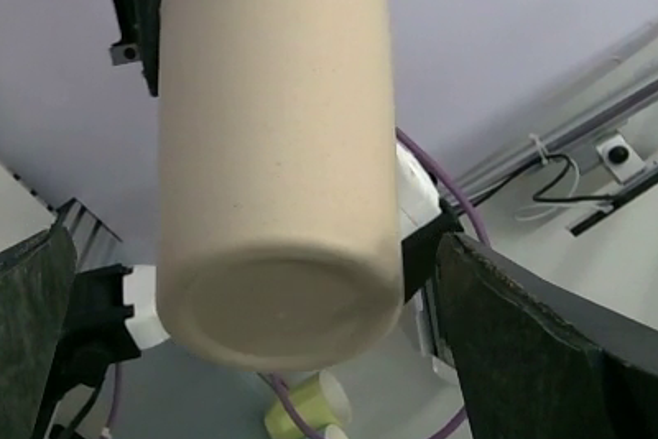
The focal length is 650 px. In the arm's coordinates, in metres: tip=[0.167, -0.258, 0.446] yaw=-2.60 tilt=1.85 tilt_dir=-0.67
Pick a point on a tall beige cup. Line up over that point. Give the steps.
Tall beige cup: at (277, 160)
Spot straight below the gripper: (251, 241)
Gap right in the image ≈ -0.010 m (measured parallel to the ground, though from here the point appears right of the landing spot)
Gap up in the image ≈ 0.009 m
Image right, in the arm's axes = (cos(yaw), sin(yaw)) = (cos(-2.60), sin(-2.60)) = (-0.857, -0.516)
Image up, in the arm's axes = (-sin(yaw), cos(yaw)) = (0.516, -0.857)
Move = gap right * image right + gap up * image up = -0.010 * (-0.857, -0.516) + 0.009 * (0.516, -0.857) = (0.013, -0.003) m
Goal = tip + move = (0.167, -0.258) + (0.013, -0.003) = (0.180, -0.261) m
Length of the move = sqrt(0.013^2 + (-0.003)^2) = 0.013 m
Already lined up (within 0.02 m)? 0.013 < 0.02, so yes
